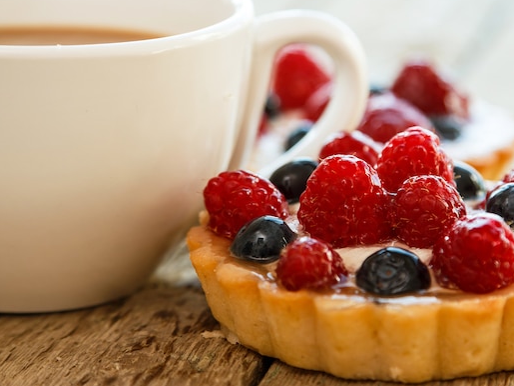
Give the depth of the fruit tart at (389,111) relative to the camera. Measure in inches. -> 15.6 inches
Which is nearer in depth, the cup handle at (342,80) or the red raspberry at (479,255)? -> the red raspberry
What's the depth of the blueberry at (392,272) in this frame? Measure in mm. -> 292 millimeters
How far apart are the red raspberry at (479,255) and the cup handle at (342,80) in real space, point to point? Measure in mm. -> 97 millimeters
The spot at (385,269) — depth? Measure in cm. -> 29.3 centimeters
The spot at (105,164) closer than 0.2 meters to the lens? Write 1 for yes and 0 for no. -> 0
